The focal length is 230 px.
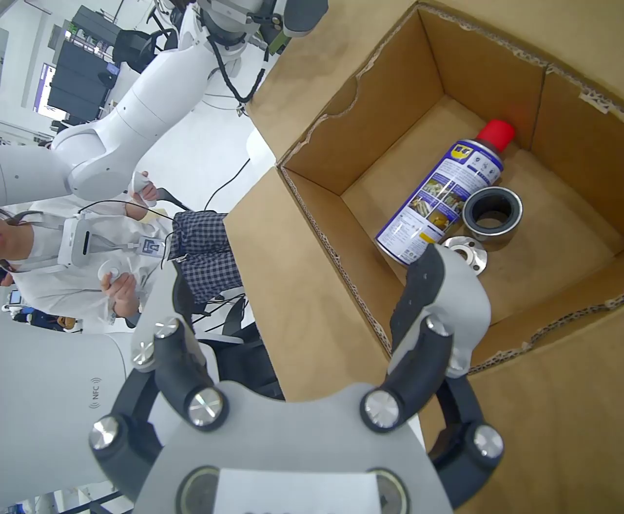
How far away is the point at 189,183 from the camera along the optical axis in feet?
6.920

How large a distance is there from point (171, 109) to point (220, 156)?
5.494ft

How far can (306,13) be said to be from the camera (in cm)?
22.2

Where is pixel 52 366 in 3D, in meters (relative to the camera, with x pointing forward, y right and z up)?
(0.268, -0.313, -0.153)

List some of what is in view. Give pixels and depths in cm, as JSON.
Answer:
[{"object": "spray can", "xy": [441, 194], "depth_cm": 26.3}]

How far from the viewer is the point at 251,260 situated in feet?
1.018

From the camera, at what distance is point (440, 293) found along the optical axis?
0.247 feet

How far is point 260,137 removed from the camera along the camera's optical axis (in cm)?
61.2

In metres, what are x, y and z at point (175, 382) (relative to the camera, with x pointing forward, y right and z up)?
(0.059, -0.033, -0.036)

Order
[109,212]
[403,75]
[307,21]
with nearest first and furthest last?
[307,21] < [403,75] < [109,212]

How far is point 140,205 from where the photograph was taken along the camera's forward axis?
0.874m

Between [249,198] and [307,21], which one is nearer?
[307,21]

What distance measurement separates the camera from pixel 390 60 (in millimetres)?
251

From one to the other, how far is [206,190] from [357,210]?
178.3cm

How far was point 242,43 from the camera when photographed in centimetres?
29.7

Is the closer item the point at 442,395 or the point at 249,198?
the point at 442,395

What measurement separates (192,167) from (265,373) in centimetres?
200.1

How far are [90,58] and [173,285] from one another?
5.989 meters
